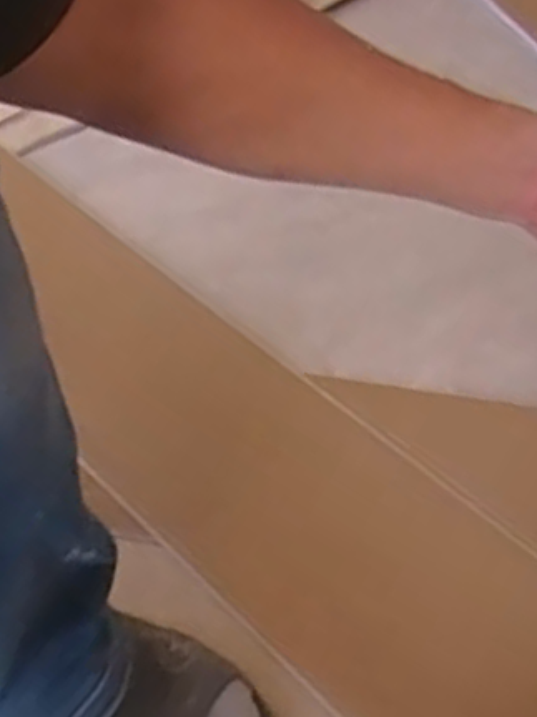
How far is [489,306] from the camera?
35.45 inches

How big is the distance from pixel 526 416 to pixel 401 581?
0.17m

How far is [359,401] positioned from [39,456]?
426 millimetres

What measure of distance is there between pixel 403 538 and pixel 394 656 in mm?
85

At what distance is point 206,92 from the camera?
1.562 feet

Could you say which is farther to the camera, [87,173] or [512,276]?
[87,173]

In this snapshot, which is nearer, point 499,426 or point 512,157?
point 512,157

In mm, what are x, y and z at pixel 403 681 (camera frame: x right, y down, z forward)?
(95, 223, 720)

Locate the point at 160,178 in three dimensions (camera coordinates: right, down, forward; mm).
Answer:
(-117, -198, 1101)

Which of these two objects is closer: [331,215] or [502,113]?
[502,113]

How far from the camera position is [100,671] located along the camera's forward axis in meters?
0.61

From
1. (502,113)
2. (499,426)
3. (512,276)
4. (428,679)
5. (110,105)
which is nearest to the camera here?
(110,105)

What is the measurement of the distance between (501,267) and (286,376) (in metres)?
0.22

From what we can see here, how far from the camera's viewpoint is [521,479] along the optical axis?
765 millimetres

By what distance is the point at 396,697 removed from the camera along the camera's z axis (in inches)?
28.19

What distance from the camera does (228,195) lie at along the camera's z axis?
3.322ft

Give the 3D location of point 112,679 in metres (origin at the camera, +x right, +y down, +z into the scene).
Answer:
(-0.089, 0.185, 0.611)

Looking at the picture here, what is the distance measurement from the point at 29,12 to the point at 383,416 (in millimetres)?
533

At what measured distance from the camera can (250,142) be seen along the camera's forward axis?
1.628 feet

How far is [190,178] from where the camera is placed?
1075 millimetres

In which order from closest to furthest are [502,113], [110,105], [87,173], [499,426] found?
[110,105], [502,113], [499,426], [87,173]

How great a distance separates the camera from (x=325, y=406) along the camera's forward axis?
0.84 meters

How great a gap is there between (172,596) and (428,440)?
23.4 cm
